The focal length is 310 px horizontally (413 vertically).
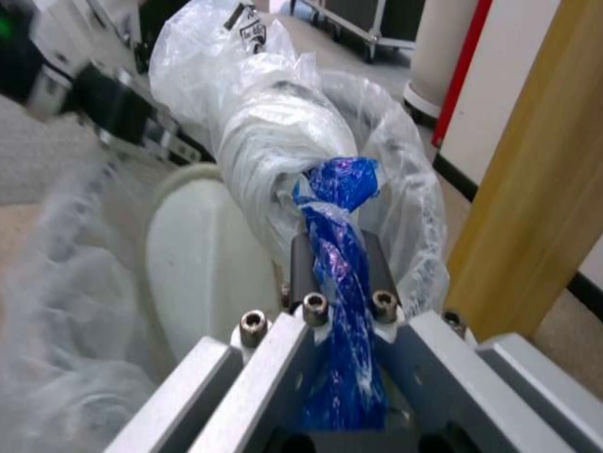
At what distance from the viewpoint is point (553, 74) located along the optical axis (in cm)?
30.0

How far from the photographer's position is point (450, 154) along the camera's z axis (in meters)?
1.133

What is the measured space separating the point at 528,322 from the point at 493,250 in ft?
0.969

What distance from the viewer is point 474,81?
1.019m

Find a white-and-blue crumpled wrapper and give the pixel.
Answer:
(339, 208)

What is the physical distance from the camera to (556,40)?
292mm

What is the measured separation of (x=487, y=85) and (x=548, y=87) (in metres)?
0.799

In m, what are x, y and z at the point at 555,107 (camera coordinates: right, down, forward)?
(0.258, -0.091, 0.307)

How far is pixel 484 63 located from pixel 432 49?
43.9cm

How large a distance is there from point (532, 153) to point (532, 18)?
75.3 cm

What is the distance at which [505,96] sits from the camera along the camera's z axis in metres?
0.934

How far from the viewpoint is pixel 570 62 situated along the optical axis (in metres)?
0.290

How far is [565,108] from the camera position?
0.305 meters

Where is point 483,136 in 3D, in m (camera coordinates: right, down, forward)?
(0.606, -0.225, 1.011)

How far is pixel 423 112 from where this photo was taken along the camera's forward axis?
1.471m
